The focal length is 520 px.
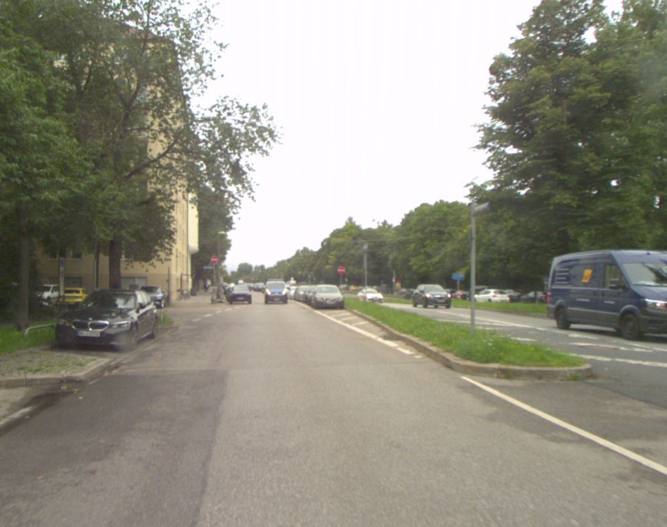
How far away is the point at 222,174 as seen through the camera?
20034 mm

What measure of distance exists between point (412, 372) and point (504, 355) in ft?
4.85

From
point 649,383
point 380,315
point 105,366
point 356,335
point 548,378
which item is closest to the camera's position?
point 548,378

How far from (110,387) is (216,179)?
12.9m

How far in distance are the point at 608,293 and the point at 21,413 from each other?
1519 cm

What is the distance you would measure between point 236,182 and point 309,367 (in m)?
14.1

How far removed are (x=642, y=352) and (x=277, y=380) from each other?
8.56 m

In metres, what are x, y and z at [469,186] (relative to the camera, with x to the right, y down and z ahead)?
(7.56, -4.46, 32.58)

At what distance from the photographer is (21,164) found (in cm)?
923

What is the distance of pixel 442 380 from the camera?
8514 millimetres

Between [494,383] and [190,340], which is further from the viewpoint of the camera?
[190,340]

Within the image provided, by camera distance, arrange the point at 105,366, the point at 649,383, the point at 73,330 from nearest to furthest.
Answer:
the point at 649,383 → the point at 105,366 → the point at 73,330

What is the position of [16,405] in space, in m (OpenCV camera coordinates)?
(-4.51, 2.01, 6.60)

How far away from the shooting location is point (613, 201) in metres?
27.3

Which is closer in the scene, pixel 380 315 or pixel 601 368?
pixel 601 368

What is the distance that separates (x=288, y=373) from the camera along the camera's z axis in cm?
913

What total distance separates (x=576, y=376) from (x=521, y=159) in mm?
21108

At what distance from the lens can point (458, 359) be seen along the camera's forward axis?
9.30 m

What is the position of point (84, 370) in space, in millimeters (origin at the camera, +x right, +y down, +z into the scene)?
(-4679, 1982, 8933)

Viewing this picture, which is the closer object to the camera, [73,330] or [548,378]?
[548,378]

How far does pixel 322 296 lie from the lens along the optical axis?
1238 inches

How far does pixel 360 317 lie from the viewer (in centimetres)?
2315

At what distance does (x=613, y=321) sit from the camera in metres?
15.7
